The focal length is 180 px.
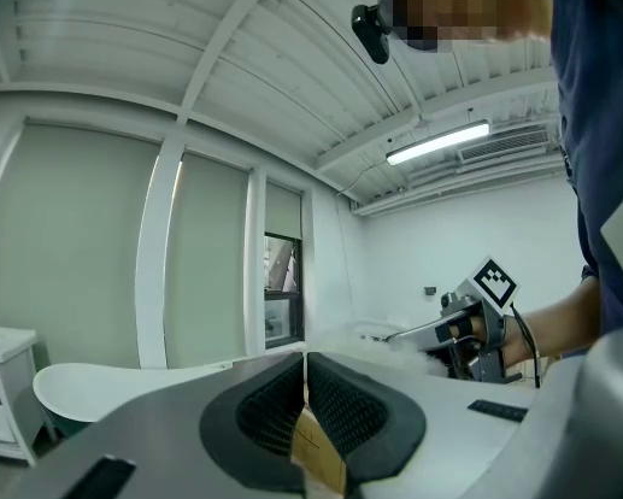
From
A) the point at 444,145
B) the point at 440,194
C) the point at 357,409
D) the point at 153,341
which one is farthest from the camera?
the point at 440,194

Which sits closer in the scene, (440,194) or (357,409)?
(357,409)

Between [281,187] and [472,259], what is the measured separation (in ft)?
9.74

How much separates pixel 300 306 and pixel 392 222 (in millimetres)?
2217

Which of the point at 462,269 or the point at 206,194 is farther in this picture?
the point at 462,269

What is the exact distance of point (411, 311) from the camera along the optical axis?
2.69m

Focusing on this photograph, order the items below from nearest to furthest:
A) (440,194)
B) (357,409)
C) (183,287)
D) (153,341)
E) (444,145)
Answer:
(357,409)
(153,341)
(183,287)
(444,145)
(440,194)

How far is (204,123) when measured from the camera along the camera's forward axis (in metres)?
1.39

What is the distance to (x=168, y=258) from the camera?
127.8 centimetres

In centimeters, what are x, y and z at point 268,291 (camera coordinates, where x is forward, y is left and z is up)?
(214.7, 53.0, -50.6)

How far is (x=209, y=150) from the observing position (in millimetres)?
1600

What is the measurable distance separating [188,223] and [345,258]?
2.17 m

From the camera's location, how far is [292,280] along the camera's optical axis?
2.45 meters

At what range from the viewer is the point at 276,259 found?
234.8cm

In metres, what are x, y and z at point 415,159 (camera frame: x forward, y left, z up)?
(2.375, -1.513, 1.333)

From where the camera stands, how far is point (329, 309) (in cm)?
236.6

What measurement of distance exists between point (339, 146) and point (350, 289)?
2.05 meters

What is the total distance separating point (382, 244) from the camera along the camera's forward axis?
127.41 inches

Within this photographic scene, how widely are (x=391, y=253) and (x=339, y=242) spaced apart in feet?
3.42

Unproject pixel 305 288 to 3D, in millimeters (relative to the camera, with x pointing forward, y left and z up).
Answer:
(2351, 77, -515)

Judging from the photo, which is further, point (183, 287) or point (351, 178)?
point (351, 178)

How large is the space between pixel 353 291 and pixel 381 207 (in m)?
1.52

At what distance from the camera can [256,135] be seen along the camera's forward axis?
170.5 centimetres
